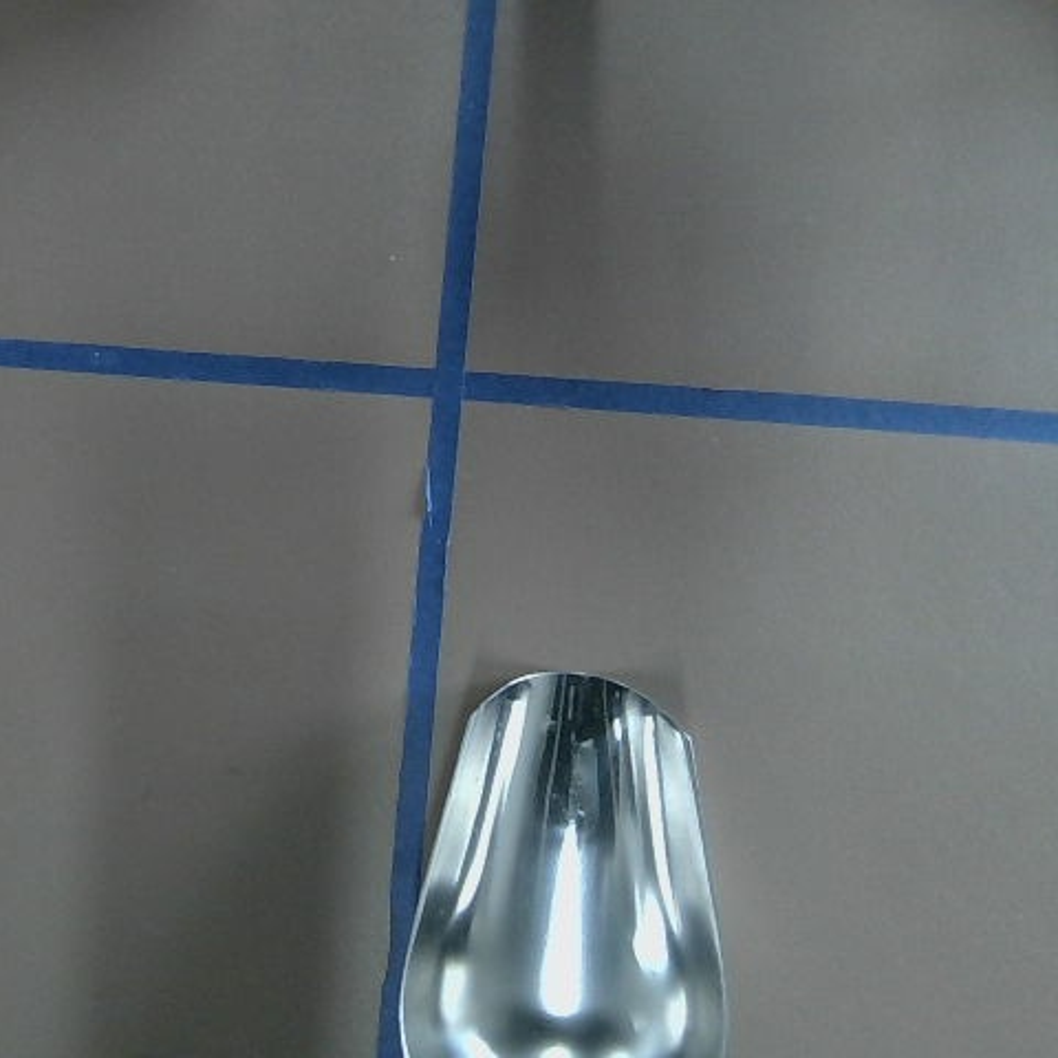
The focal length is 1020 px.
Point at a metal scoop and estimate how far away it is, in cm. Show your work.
Location: (565, 942)
Opposite edges: (430, 865), (704, 865)
Apparent size = 704 − 430 = 274 px
Real size ≈ 8.6 cm
Depth = focal length × real size / apparent size = 1020 × 8.6 / 274 = 32.0 cm
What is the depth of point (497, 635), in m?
0.346
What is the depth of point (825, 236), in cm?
33.7
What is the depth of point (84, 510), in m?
0.356
